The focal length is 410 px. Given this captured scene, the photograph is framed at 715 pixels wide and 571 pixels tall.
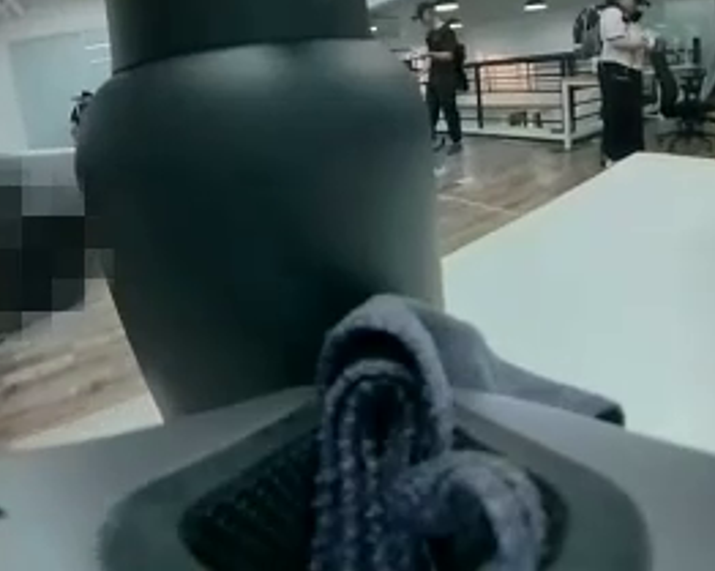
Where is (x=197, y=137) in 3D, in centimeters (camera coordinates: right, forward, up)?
(-4.4, 10.4, 3.9)

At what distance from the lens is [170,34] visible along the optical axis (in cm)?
10.2

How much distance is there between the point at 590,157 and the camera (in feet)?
11.183

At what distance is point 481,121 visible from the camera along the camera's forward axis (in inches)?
202.21

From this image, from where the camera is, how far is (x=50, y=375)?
157.0cm

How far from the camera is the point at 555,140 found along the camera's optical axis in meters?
4.124

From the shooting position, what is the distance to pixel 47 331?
6.250ft

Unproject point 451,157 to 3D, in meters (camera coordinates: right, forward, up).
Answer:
(1.005, 4.138, 1.339)

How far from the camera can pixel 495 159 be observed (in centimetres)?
378.2

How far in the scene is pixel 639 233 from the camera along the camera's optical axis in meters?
0.354

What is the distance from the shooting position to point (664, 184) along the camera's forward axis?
0.448 meters
